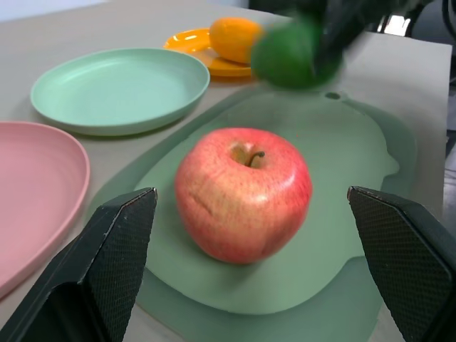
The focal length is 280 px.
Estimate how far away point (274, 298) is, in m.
0.158
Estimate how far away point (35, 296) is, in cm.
5.5
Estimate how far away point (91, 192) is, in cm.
21.8
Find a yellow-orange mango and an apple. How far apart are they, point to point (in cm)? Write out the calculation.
Yellow-orange mango: at (235, 37), depth: about 38.7 cm
Apple: at (243, 193), depth: about 13.8 cm
Difference across the image: about 19.8 cm
Depth difference = 38.7 - 13.8 = 24.9 cm
Total distance = sqrt(difference across the image^2 + depth difference^2) = sqrt(19.8^2 + 24.9^2) = 31.8 cm
